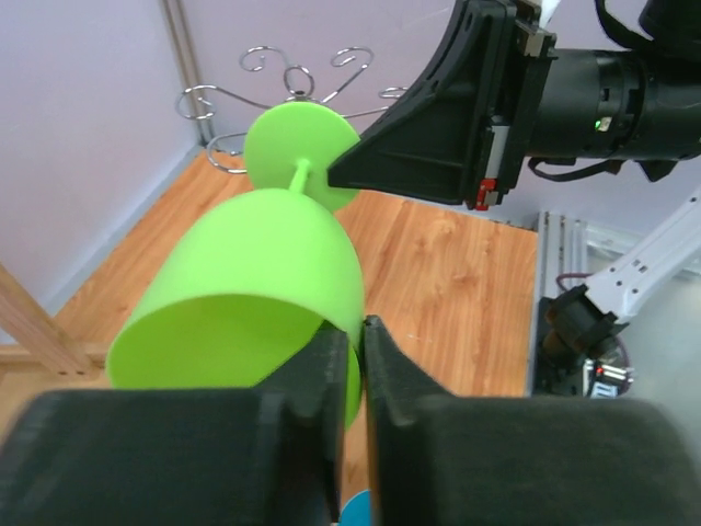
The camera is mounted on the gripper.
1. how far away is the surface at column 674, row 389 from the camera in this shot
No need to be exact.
62 centimeters
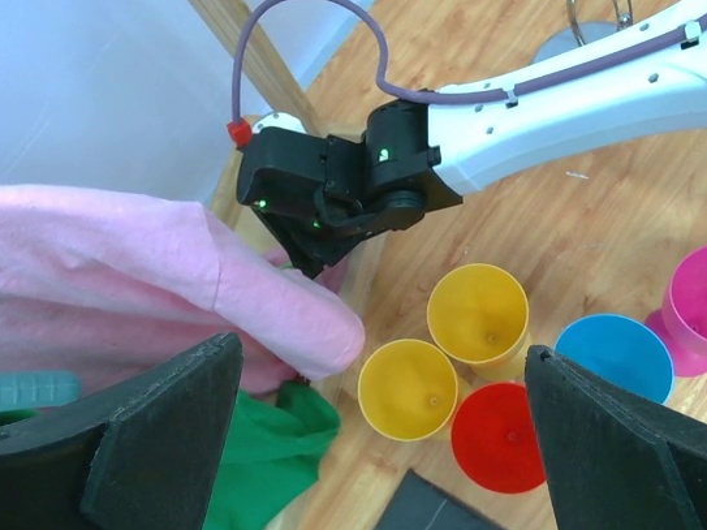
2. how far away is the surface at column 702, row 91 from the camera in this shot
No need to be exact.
25 centimeters
